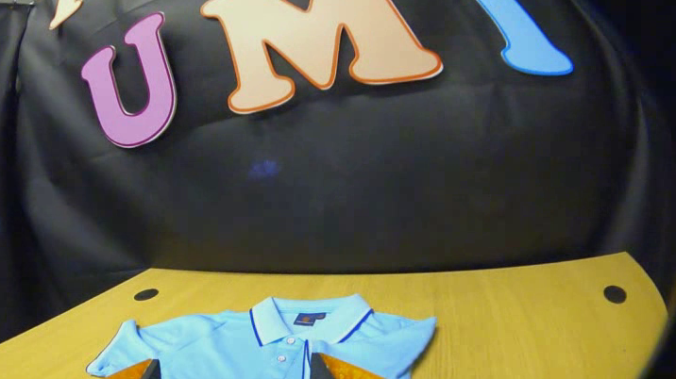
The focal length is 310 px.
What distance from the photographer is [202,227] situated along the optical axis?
0.565 metres

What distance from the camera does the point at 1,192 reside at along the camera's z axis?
18.18 inches

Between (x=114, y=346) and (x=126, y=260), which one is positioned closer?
(x=114, y=346)

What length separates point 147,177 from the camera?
0.546m

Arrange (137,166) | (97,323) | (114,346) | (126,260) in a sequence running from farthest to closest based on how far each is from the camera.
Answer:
(126,260) → (137,166) → (97,323) → (114,346)

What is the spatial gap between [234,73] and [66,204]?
617 mm

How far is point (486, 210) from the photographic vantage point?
1.556ft

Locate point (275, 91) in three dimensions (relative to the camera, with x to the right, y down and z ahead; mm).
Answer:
(-93, -188, 480)

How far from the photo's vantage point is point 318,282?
20.60 inches

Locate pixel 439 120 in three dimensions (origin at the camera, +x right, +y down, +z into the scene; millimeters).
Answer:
(169, -126, 457)

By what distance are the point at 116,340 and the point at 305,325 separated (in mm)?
291

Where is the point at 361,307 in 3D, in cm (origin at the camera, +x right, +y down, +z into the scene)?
(4.1, 18.2, 39.7)

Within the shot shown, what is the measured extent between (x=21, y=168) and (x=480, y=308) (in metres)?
1.178

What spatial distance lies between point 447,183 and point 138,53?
0.651 meters

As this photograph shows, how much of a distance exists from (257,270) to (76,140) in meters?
0.587

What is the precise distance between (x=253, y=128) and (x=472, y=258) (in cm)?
46.2

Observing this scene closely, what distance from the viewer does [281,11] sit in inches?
17.72

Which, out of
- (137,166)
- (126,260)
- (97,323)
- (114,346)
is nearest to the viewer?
(114,346)

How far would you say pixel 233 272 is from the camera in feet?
1.921

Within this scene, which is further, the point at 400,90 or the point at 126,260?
the point at 126,260

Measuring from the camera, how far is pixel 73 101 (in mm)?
518

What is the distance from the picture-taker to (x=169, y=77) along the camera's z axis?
48.2 centimetres
